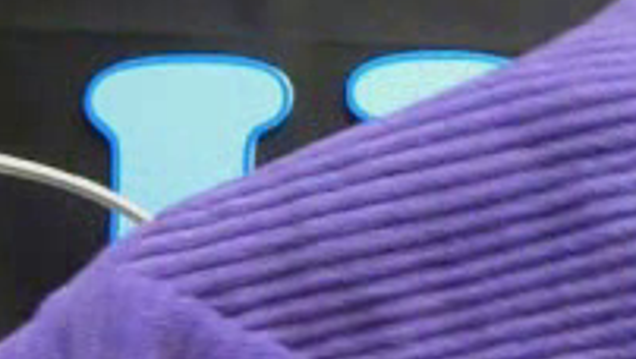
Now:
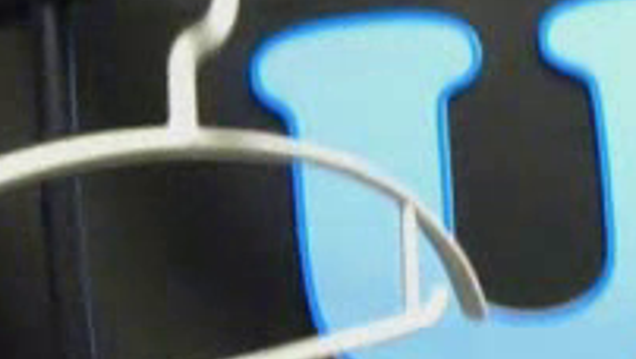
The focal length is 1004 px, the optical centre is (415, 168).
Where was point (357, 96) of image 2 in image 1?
[174, 126]
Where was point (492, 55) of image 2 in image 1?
[302, 101]
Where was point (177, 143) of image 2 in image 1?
out of view
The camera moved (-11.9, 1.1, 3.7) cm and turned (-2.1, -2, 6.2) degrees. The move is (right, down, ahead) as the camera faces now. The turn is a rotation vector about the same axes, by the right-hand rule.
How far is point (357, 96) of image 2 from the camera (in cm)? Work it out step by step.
Match in image 1: (174, 126)
Lens distortion: too large to triangulate
Estimated depth ~ 69.5 cm
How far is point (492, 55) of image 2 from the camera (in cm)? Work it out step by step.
Match in image 1: (302, 101)
Lens distortion: too large to triangulate
Estimated depth ~ 67.6 cm
